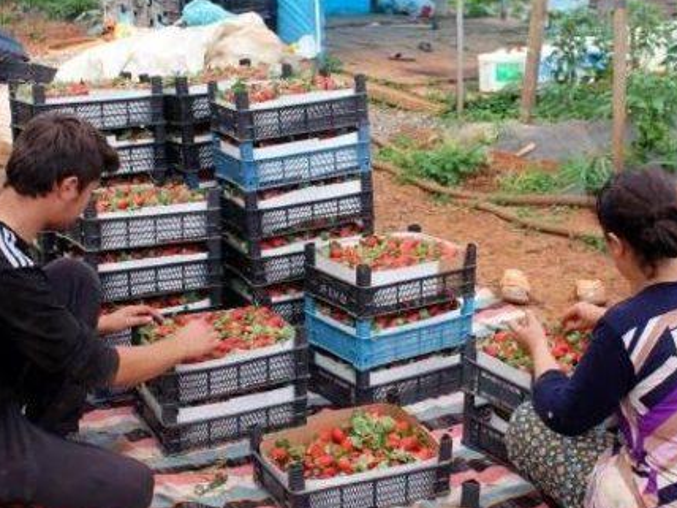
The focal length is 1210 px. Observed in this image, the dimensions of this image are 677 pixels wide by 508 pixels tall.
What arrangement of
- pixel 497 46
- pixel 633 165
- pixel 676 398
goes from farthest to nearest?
pixel 497 46 > pixel 633 165 > pixel 676 398

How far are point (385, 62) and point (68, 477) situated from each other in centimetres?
990

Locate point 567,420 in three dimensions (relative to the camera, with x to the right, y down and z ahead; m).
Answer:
(0.70, 0.51, 3.74)

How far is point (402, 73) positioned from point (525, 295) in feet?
21.7

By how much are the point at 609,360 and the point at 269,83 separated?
274cm

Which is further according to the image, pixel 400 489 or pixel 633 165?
pixel 633 165

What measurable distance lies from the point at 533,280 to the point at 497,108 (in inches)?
161

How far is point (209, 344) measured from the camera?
4.51 m

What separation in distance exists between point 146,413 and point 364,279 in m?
1.07

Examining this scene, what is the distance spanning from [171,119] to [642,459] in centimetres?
316

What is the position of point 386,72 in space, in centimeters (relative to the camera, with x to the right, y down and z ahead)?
(51, -192, 1283)

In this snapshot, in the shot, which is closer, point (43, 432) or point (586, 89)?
point (43, 432)

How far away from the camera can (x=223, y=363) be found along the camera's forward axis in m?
4.63

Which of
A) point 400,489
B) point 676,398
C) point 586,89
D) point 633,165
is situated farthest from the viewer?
point 586,89

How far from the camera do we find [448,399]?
5.26 meters

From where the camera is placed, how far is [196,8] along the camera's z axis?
12418 mm

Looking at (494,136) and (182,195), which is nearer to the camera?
(182,195)

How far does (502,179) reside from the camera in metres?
8.67

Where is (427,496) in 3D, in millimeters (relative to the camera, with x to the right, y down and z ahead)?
(321, 870, 4359)

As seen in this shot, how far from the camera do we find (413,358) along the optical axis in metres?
5.17

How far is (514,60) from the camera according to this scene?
11146 millimetres

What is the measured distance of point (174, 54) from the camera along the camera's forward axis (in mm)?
10344

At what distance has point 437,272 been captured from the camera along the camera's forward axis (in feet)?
16.5
